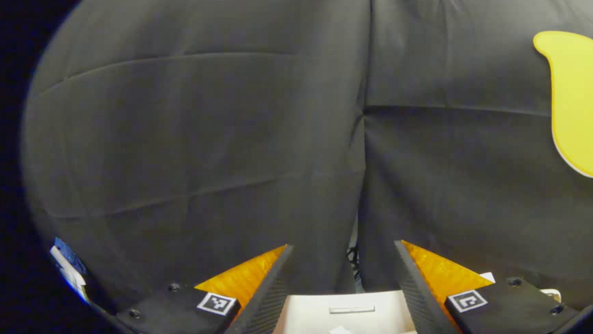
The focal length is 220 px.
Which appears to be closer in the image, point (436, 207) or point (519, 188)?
point (519, 188)

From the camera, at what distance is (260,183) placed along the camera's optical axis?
0.610 meters

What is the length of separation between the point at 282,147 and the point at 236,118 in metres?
0.157

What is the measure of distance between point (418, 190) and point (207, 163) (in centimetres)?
59.2

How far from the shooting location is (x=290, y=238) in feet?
2.179

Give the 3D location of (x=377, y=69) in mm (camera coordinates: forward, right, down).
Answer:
(579, 242, -345)

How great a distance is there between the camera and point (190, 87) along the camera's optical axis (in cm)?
49.1

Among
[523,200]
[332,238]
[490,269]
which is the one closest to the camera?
[523,200]

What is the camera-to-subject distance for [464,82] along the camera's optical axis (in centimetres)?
35.5

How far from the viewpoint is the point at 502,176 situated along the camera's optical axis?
1.040 ft

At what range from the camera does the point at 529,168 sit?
251mm

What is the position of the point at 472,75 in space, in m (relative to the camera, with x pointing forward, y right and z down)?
(0.331, 0.391, -0.238)

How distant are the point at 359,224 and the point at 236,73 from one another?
74.2 cm

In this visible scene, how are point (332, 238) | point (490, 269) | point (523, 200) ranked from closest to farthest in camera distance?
point (523, 200), point (490, 269), point (332, 238)

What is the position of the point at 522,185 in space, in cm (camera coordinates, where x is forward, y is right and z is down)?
(27.0, 46.7, 6.1)

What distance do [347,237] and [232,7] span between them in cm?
92.4

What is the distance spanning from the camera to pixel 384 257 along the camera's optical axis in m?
0.727

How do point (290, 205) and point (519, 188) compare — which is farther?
point (290, 205)

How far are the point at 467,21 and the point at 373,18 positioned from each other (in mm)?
344

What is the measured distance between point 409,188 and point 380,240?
0.955 ft

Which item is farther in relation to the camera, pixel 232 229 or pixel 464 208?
pixel 232 229

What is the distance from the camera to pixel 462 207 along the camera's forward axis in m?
0.424

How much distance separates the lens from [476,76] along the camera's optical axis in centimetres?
32.4
